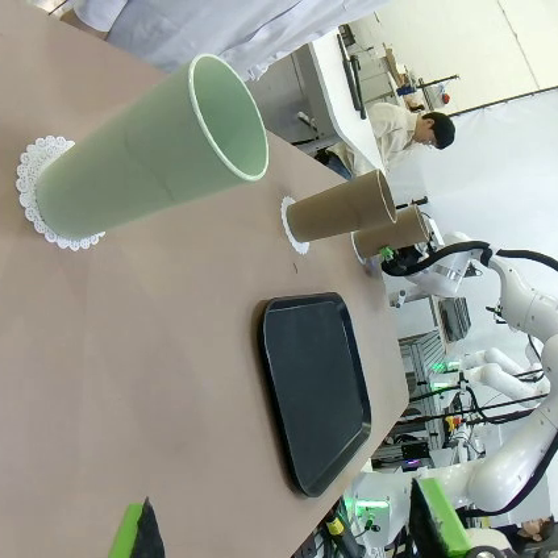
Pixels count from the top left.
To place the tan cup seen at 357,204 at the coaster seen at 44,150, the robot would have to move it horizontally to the left in the image.
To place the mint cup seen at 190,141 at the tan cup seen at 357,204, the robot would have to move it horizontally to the right in the image.
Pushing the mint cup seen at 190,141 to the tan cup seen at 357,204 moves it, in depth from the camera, farther
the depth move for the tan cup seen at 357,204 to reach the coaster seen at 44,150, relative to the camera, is closer
